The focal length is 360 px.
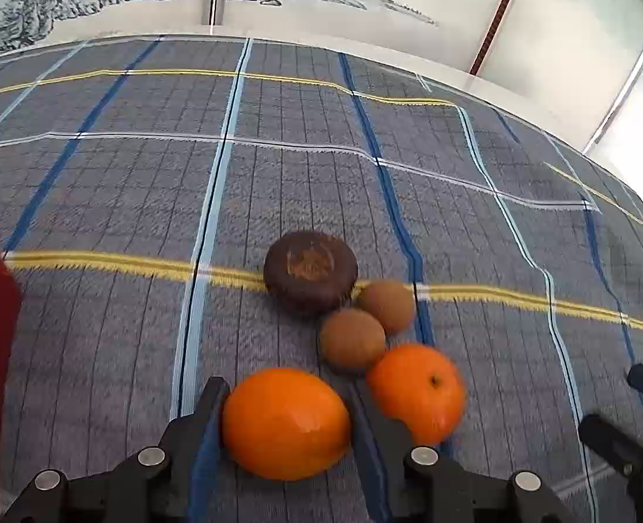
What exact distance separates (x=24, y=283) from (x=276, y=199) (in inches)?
5.35

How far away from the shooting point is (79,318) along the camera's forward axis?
122 mm

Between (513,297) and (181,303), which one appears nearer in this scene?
(181,303)

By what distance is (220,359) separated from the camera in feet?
0.421

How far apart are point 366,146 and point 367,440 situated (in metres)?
0.209

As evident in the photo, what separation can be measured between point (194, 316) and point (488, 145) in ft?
0.945

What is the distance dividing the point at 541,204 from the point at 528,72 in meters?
0.544

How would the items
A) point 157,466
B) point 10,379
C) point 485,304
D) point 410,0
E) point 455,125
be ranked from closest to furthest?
point 157,466 → point 10,379 → point 485,304 → point 455,125 → point 410,0

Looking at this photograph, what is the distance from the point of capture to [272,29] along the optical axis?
513mm

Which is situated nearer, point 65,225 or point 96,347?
point 96,347

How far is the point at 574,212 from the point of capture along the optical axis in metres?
0.265

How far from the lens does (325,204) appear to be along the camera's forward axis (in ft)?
0.644

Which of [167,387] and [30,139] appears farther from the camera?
[30,139]

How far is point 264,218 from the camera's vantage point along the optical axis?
0.588ft

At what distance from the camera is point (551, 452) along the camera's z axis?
0.136 m

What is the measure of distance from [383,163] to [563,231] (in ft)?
0.572

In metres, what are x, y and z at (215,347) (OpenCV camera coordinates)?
(-0.040, 0.033, 0.131)

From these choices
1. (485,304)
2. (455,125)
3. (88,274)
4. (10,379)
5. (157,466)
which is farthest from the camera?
(455,125)

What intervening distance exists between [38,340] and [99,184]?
0.316 feet

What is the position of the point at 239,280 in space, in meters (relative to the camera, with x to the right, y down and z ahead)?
(-0.035, 0.008, 0.152)

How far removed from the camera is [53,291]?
0.412 ft

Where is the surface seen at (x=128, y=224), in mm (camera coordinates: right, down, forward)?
(-93, -20, 157)

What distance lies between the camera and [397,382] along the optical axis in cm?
11.4
